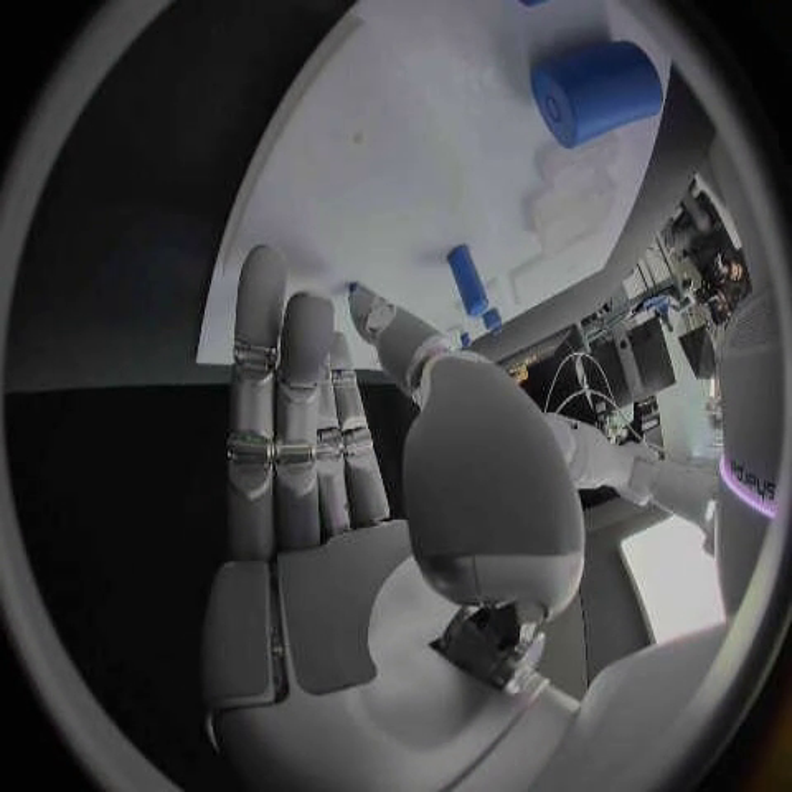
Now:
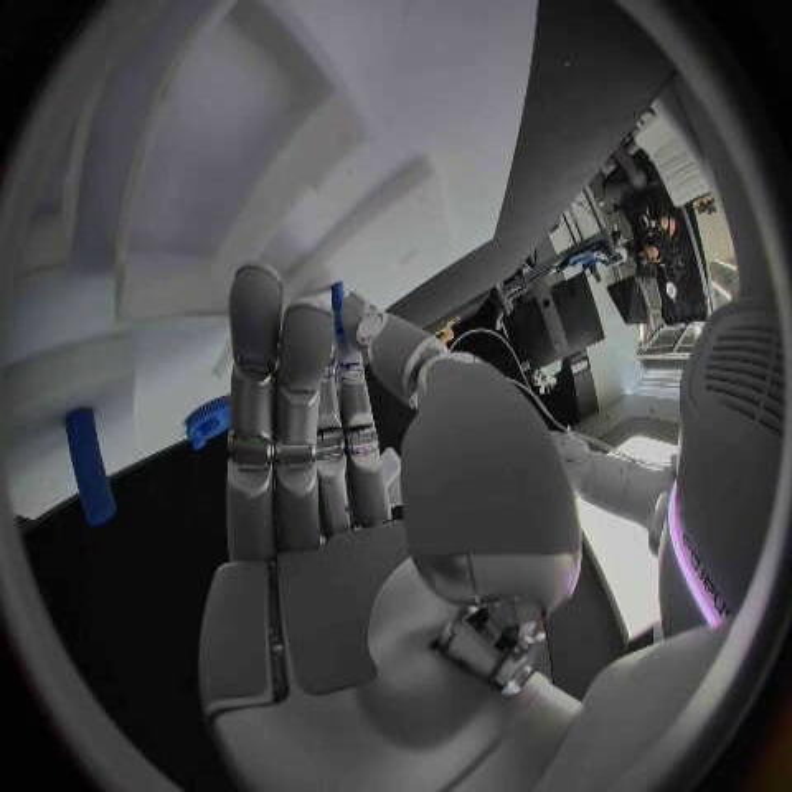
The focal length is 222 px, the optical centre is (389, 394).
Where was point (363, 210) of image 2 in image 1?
[574, 239]
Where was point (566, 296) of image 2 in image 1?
[642, 338]
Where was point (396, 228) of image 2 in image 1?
[576, 252]
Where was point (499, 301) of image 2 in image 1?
[580, 340]
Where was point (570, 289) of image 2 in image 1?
[645, 332]
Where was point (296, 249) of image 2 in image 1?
[550, 246]
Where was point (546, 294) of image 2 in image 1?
[624, 336]
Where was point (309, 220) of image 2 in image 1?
[562, 236]
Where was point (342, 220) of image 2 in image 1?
[568, 241]
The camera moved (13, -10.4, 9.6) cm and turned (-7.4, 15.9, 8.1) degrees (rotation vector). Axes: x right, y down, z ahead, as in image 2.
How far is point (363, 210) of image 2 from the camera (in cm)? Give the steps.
Match in image 1: (574, 239)
Lens distortion: too large to triangulate
Estimated depth ~ 8.4 cm
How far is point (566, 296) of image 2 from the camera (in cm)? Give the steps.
Match in image 1: (642, 338)
Lens distortion: too large to triangulate
Estimated depth ~ 84.5 cm
